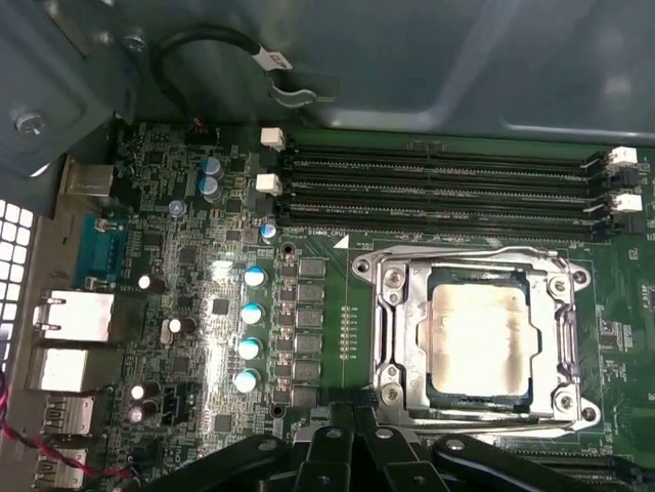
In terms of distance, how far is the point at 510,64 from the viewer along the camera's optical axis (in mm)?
141

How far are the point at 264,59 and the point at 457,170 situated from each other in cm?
9.6

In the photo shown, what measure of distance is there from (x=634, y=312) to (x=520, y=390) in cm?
6.5

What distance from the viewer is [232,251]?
0.176 metres

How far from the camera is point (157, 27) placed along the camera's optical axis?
130 mm

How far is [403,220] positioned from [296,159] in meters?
0.055

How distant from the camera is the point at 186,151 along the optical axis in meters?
0.185

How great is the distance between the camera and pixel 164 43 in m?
0.129

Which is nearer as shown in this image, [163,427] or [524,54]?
[524,54]

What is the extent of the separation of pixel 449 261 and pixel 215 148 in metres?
0.117

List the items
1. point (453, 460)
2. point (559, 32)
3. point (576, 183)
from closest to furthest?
1. point (453, 460)
2. point (559, 32)
3. point (576, 183)

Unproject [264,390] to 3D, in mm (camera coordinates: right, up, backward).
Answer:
(-26, -57, -166)

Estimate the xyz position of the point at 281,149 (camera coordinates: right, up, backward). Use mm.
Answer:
(-19, 43, -173)

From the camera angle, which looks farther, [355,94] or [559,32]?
[355,94]

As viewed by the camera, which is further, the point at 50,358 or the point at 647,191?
the point at 647,191

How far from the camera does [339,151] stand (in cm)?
18.3

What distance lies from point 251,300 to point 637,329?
0.166m

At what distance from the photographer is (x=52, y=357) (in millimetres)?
139

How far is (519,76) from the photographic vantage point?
5.80 inches

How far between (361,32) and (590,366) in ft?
0.528

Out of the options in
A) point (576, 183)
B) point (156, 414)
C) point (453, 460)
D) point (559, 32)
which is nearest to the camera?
point (453, 460)

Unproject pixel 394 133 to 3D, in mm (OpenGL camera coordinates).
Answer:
(31, 55, -189)

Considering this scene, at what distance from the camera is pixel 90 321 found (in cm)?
14.1
